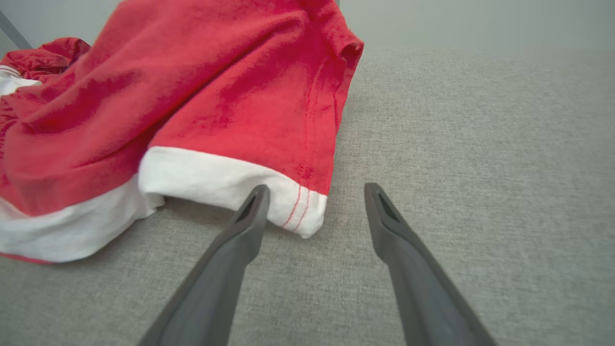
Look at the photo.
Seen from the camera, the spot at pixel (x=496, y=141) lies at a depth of 156mm.
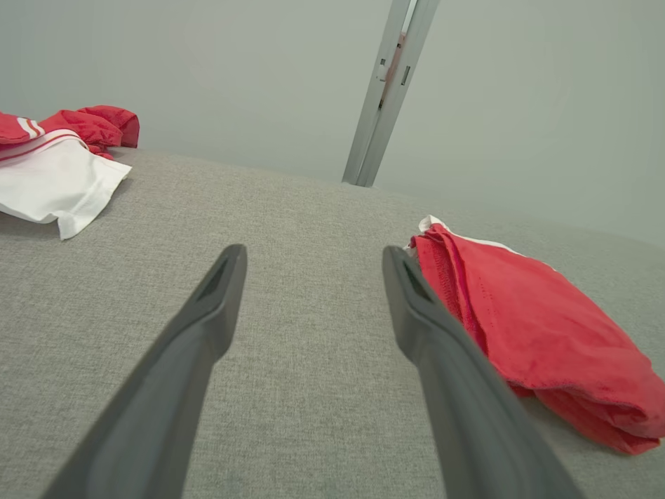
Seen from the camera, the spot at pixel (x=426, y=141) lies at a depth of 758mm.
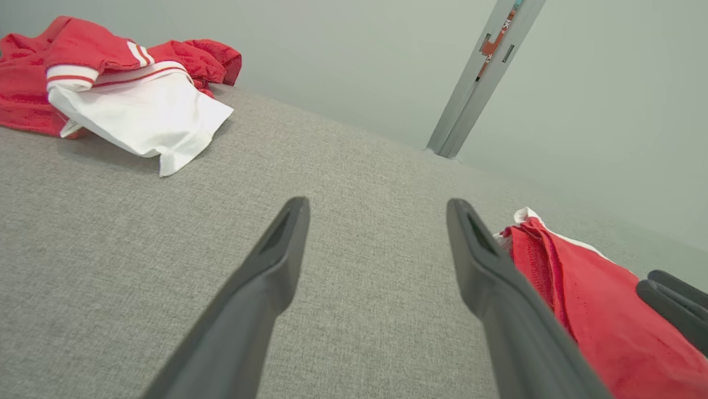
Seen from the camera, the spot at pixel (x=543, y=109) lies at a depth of 707mm.
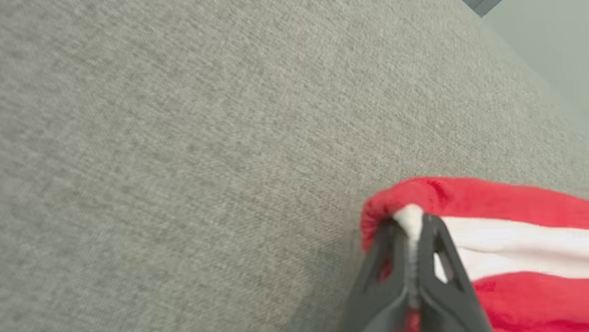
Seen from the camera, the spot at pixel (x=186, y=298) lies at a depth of 106mm.
